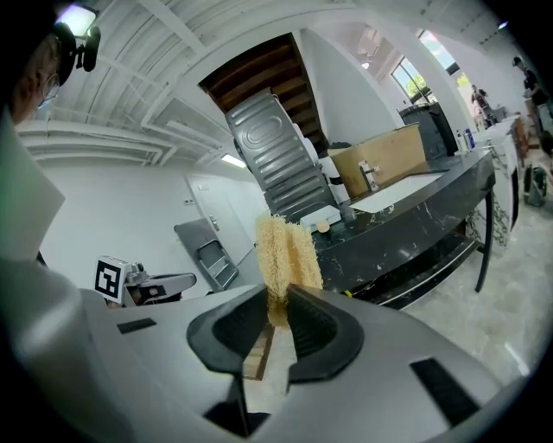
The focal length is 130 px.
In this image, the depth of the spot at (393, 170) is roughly 63.5 centimeters.
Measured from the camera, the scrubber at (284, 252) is 10.7 centimeters away.
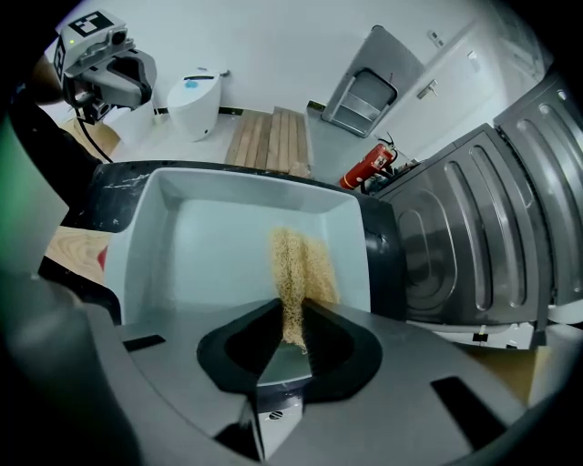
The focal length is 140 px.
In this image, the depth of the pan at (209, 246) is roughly 11.5 centimeters.
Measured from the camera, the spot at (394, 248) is 20.3 centimeters away.
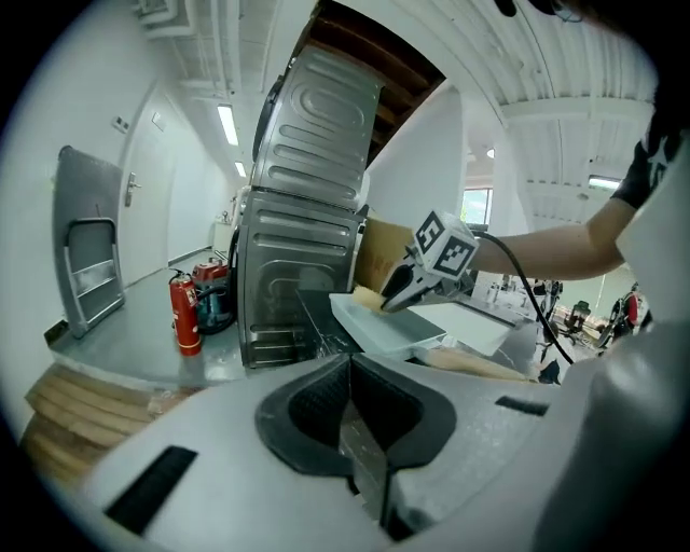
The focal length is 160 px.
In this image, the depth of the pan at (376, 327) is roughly 31.9 centimeters.
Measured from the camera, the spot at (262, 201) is 56.3 centimeters away.
